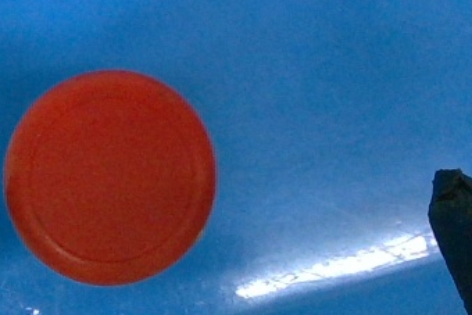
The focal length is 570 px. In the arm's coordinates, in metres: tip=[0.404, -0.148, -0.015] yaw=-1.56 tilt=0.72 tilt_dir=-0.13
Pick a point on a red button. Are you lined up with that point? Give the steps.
Red button: at (111, 176)
Spot straight below the gripper: (206, 201)
Error right in the picture ≈ -0.017 m
Error up in the picture ≈ 0.005 m
Picture right, in the arm's axes = (cos(yaw), sin(yaw)) = (cos(-1.56), sin(-1.56)) = (0.011, -1.000)
Picture up, in the arm's axes = (-sin(yaw), cos(yaw)) = (1.000, 0.011)
Move = error right · picture right + error up · picture up = -0.017 · (0.011, -1.000) + 0.005 · (1.000, 0.011) = (0.005, 0.017) m
New position = tip + move = (0.404, -0.148) + (0.005, 0.017) = (0.409, -0.131) m
Length of the move = √(0.005² + 0.017²) = 0.018 m
Lined up (within 0.02 m)? 0.018 < 0.02, so yes
